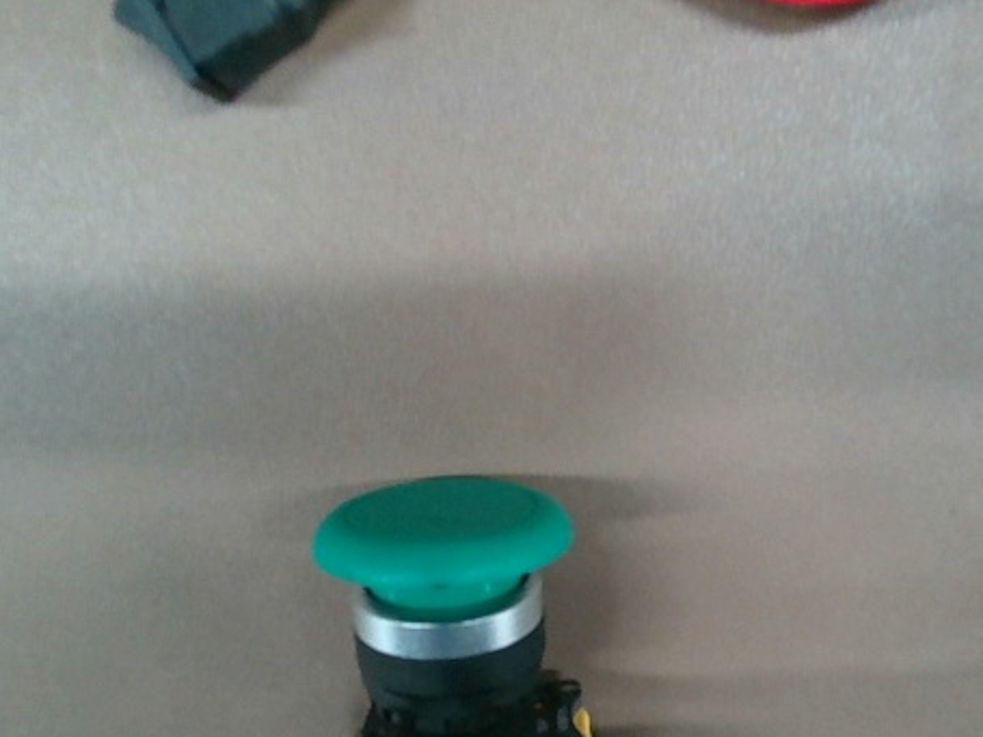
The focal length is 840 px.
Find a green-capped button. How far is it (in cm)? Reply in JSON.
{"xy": [441, 547], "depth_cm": 11.0}
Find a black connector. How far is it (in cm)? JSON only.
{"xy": [225, 7], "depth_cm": 11.5}
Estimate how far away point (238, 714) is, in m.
0.157
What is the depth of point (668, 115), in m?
0.127
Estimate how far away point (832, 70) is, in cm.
12.4
